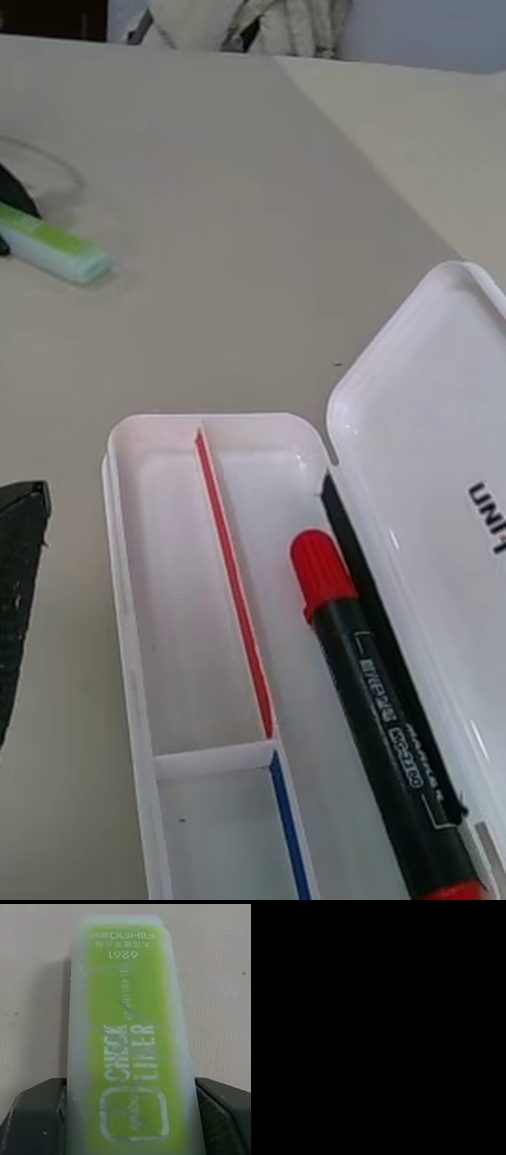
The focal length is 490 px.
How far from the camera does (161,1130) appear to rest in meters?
0.086

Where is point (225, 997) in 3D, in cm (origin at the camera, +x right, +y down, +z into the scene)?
(2.6, -0.8, 13.1)

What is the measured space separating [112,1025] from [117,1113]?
24mm

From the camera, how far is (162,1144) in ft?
0.276

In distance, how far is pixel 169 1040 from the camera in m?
0.103

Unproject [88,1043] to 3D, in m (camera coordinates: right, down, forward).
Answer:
(-0.008, 0.003, 0.103)

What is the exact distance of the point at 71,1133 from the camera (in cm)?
8.8

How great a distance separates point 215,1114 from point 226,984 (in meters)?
0.059

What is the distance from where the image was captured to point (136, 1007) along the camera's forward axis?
110mm

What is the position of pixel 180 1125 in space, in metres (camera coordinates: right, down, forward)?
(0.010, 0.017, 0.088)

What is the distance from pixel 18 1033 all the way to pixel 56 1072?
17 millimetres

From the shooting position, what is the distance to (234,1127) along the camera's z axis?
7.6 cm

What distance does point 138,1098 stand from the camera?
9.1 centimetres

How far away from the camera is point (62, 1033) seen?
12.0 centimetres

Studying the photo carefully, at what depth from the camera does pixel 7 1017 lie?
0.409ft
